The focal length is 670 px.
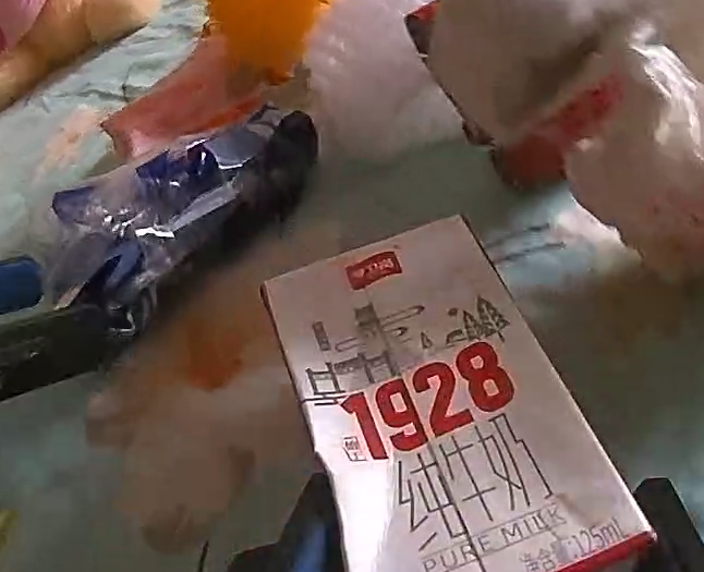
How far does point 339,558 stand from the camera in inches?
4.02

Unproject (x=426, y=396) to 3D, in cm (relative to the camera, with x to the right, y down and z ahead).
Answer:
(1.2, 1.8, 11.0)

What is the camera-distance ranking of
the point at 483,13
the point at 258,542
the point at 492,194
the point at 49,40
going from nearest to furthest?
the point at 483,13, the point at 258,542, the point at 492,194, the point at 49,40

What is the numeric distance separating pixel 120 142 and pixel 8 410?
10.0 centimetres

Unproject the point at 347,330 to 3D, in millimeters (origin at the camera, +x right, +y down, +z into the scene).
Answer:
(-1, 8, 124)

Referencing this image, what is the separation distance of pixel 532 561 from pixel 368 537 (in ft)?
0.082

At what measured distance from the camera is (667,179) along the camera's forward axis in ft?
0.357

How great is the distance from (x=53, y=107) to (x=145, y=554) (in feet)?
1.171

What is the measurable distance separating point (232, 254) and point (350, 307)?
0.303 feet

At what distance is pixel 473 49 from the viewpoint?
0.113 m

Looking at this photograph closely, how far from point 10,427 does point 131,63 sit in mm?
280

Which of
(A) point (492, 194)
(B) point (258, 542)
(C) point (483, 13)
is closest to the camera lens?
(C) point (483, 13)

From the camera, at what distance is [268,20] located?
0.221 metres

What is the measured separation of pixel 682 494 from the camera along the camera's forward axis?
10.9cm

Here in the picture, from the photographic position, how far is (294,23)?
220 mm

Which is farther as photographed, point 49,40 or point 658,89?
point 49,40

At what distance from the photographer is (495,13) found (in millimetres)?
102

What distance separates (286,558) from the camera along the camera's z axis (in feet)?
0.300

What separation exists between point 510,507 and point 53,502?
13.5 centimetres

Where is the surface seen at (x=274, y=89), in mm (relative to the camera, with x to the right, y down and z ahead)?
(-30, -72, 241)

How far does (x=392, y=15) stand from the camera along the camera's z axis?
0.622ft

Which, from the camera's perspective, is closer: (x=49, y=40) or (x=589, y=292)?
(x=589, y=292)

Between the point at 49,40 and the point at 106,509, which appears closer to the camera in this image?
the point at 106,509
